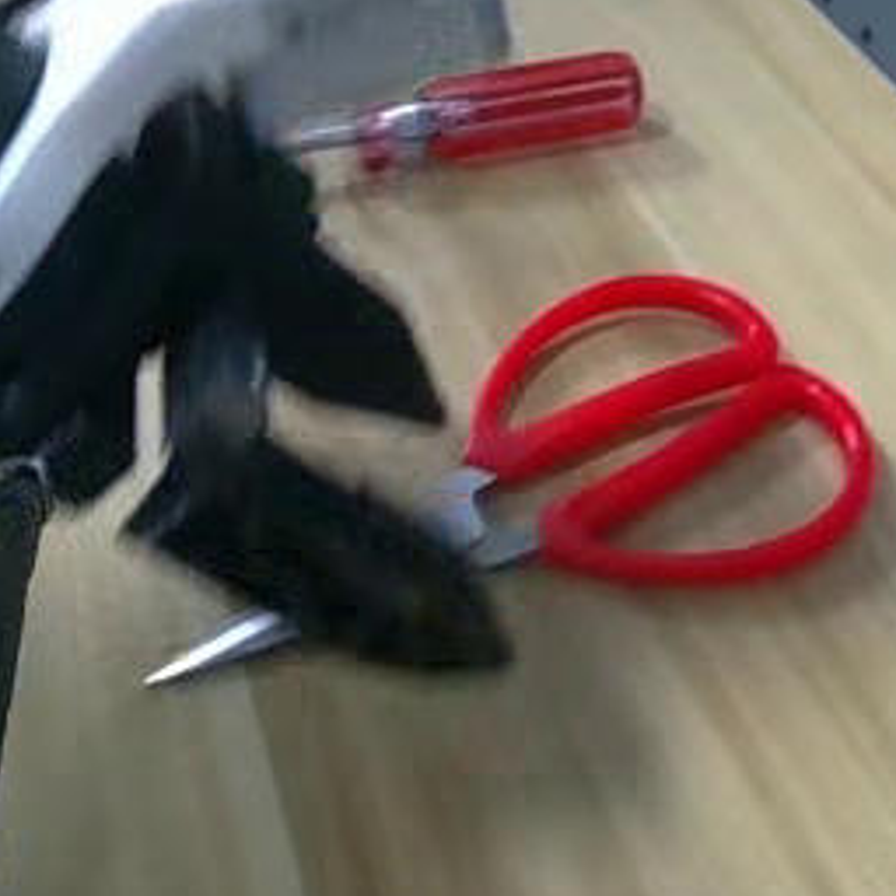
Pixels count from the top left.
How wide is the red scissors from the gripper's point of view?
9.0 cm
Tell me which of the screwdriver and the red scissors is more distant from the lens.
the screwdriver
